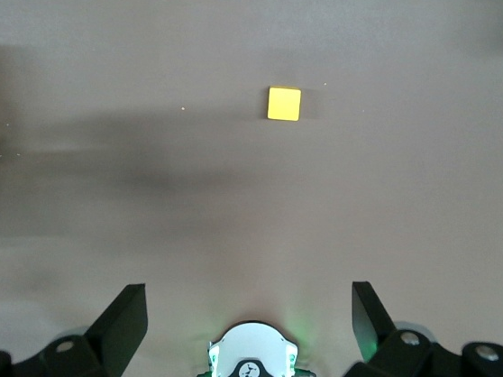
Seen from the camera, the yellow block lies at a depth of 56.0 cm.
Measured across, the yellow block comes to 5.1 cm.
